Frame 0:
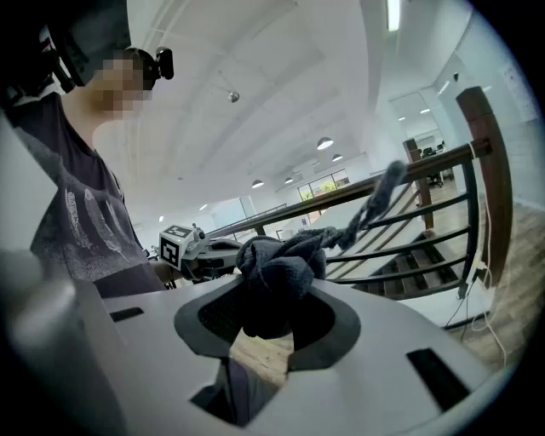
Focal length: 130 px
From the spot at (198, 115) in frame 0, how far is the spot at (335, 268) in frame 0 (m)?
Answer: Approx. 4.36 m
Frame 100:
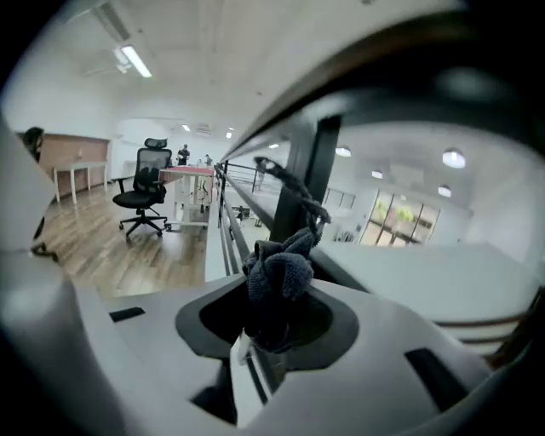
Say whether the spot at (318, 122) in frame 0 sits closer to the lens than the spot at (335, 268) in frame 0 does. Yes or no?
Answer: No
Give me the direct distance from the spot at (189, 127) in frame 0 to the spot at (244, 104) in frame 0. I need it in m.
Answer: Approx. 1.43 m
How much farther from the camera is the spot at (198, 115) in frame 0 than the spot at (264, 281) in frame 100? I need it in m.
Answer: 2.14 m
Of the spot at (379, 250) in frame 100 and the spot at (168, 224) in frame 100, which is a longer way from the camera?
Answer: The spot at (168, 224) in frame 100
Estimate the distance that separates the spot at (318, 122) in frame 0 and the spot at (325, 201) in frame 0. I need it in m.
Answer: Approx. 4.59 m
